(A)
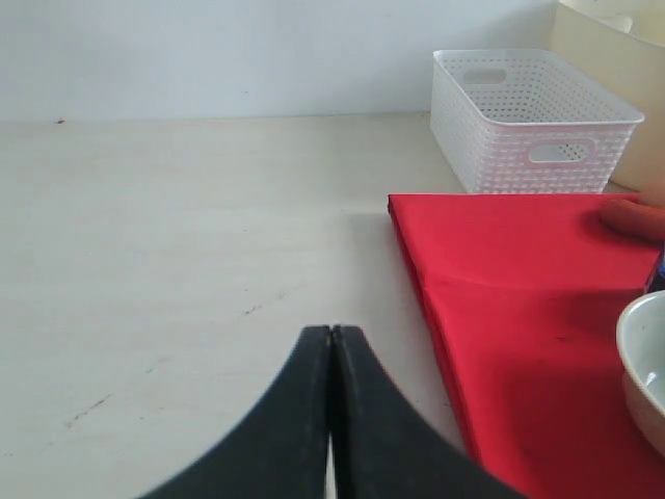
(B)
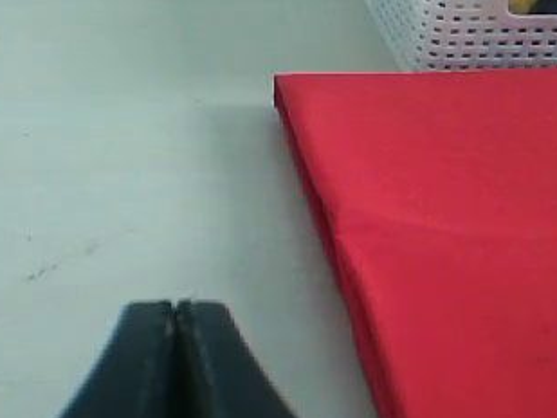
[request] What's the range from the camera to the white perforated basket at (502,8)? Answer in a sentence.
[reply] Seen from the camera, the white perforated basket at (502,8) lies at a depth of 473 mm.
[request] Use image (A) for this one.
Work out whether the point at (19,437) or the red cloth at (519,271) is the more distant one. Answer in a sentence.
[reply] Between the point at (19,437) and the red cloth at (519,271), the greater distance from the camera belongs to the red cloth at (519,271).
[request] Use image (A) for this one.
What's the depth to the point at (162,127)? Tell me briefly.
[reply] The point at (162,127) is at a depth of 644 mm.
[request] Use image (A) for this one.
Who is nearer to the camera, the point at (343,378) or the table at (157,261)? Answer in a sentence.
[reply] Looking at the point at (343,378) and the table at (157,261), the camera sits closer to the point at (343,378).
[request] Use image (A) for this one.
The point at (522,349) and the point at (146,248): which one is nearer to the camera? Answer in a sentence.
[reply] Between the point at (522,349) and the point at (146,248), the lens is nearest to the point at (522,349).
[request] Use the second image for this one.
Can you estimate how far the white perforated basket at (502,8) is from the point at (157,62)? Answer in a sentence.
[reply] distance from the point at (157,62) to the white perforated basket at (502,8) is roughly 192 mm
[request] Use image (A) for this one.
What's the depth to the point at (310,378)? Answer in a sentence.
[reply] The camera sees the point at (310,378) at a depth of 90 mm.
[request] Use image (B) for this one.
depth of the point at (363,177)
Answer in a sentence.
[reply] From where the picture was taken, the point at (363,177) is about 405 mm away.
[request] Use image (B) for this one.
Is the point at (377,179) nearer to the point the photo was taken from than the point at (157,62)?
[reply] Yes
